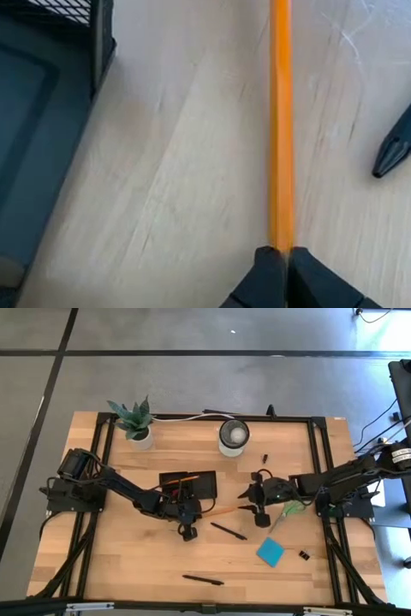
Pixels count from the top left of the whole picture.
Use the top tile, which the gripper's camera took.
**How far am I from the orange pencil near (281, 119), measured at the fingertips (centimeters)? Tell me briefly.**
About 4.6 centimeters.

